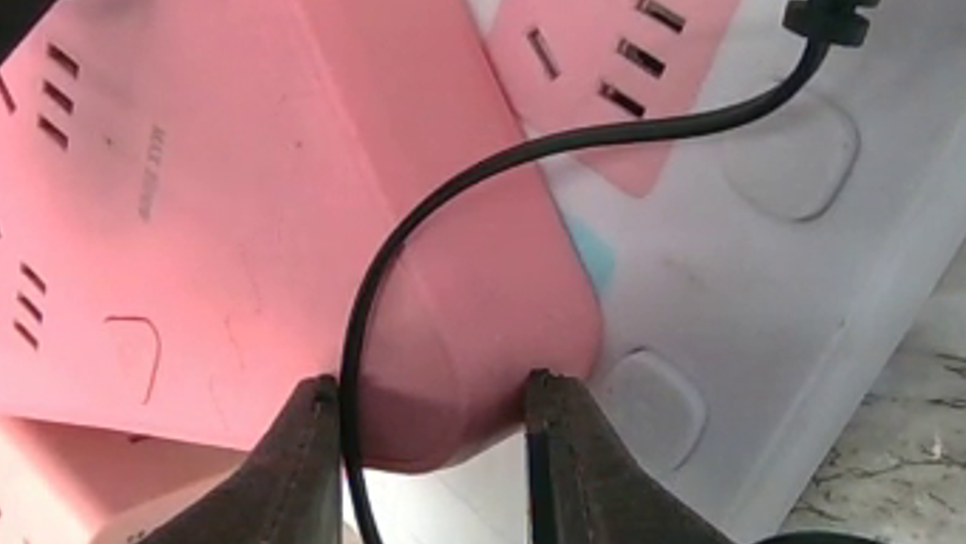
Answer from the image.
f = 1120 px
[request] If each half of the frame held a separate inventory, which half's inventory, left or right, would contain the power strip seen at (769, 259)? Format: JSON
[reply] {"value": "right"}
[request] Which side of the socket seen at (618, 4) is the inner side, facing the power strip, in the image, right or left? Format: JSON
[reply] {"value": "right"}
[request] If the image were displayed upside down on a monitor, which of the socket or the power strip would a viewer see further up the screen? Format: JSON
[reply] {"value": "the power strip"}
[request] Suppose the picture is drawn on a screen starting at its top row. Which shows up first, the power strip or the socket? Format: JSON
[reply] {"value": "the socket"}
